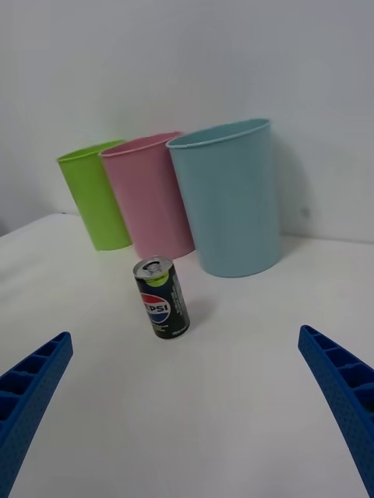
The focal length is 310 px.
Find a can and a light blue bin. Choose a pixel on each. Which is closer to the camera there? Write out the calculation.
Can: at (159, 285), depth ≈ 37.2 cm
Light blue bin: at (227, 191), depth ≈ 43.7 cm
Compare the depths: 37.2 < 43.7
Closer: can
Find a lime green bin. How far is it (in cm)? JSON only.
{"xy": [85, 175], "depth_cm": 63.8}
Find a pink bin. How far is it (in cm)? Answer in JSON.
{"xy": [144, 182], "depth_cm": 54.0}
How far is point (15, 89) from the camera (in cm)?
88.8
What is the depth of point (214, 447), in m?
0.275
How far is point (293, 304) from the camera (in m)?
0.419
